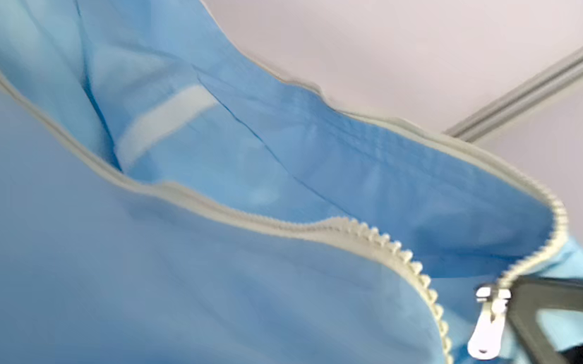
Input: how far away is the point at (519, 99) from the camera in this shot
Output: 0.725 metres
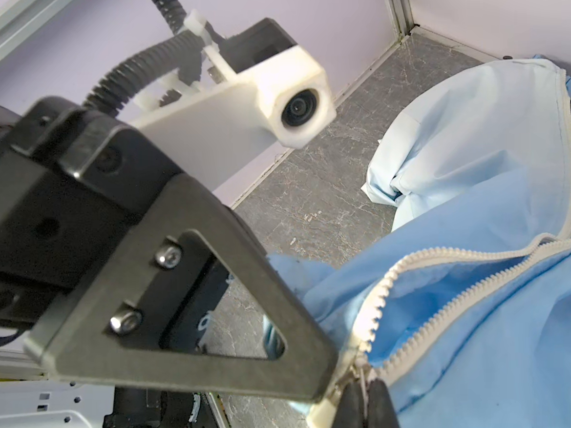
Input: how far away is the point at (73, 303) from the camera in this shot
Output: 0.111 metres
